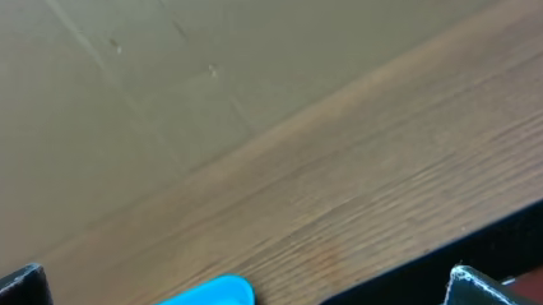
Input: quick q: the spot at pixel (47, 262) under 34cm from the cam? Format: JSON
Output: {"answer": false}
Input: What's the camera's distance to the spot at pixel (448, 37)? (in centimetres) Format: JSON
Output: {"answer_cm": 55}
Input: Work out how far the spot at pixel (138, 17) is from the camera's viewpoint. (in centimetres) Format: JSON
Output: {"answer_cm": 58}
Input: In three-dimensional space, how far apart are the spot at pixel (65, 109) and the spot at pixel (311, 291)? (in centimetres) Format: JSON
Output: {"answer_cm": 52}
Input: Let me know the depth of the spot at pixel (311, 291). (in centimetres) Format: JSON
Output: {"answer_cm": 35}
Input: Distance of the spot at pixel (154, 209) relative to the spot at pixel (138, 17)? (in centimetres) Format: JSON
Output: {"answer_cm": 30}
